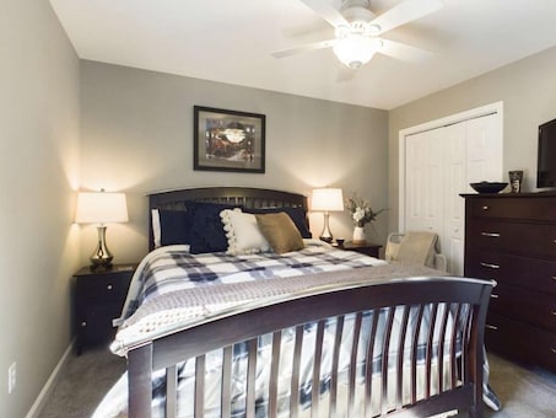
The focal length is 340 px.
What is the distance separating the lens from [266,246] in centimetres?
283

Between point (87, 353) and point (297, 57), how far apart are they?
2.94m

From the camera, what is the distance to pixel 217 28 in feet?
8.06

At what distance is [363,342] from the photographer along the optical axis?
145 centimetres

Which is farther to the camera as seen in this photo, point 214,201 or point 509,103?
point 214,201

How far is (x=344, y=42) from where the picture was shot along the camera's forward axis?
1.93 meters

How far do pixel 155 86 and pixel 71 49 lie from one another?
70 cm

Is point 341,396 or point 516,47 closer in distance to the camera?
point 341,396

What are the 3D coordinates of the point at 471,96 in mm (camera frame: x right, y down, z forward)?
(1955, -1129, 3146)

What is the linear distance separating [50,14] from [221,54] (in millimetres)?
1152

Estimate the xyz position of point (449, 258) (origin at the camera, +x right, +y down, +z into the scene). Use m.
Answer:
(1.86, 0.53, 3.46)

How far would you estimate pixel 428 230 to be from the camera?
3.76 meters

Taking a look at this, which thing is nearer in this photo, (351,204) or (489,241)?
(489,241)

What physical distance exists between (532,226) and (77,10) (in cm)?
338

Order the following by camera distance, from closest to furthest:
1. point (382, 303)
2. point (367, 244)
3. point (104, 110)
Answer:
point (382, 303) < point (104, 110) < point (367, 244)

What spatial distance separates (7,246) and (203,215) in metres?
1.50

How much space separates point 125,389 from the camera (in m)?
1.18

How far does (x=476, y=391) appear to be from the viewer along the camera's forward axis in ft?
5.43

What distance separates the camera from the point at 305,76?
333 centimetres

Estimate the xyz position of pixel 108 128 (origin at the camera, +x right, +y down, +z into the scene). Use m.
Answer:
(-1.53, -0.75, 3.25)

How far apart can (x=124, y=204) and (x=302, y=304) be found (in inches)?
87.3

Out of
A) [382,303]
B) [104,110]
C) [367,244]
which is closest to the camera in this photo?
[382,303]

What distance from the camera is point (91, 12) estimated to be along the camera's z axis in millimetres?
2350
